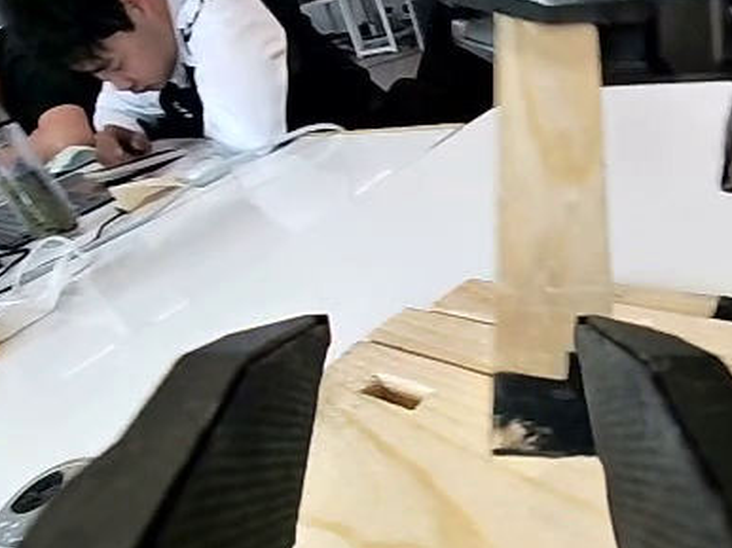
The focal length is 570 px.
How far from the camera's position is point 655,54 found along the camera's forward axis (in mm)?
158

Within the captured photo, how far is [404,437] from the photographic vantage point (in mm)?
236

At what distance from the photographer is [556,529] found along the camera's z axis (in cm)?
17.7

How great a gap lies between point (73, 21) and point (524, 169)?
97.2cm

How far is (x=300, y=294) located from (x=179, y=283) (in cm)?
16.0

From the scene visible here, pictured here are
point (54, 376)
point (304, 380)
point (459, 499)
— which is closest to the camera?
point (304, 380)

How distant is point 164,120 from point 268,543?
4.256 feet

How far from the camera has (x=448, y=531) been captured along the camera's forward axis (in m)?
0.192

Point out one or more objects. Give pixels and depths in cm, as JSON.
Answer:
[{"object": "wooden leg", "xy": [552, 217], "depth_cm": 14.4}]

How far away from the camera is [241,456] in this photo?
6.8 centimetres

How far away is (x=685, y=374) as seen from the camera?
6.5cm

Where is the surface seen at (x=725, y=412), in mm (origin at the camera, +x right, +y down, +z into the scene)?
(40, 15, 59)

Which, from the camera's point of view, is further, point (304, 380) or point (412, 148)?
point (412, 148)

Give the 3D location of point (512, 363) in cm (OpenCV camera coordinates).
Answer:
(3.8, 2.3, 14.2)

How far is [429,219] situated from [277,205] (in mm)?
231

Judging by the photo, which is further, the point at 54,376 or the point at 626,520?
the point at 54,376

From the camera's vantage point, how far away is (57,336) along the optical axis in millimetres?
539

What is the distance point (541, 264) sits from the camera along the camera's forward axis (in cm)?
14.3
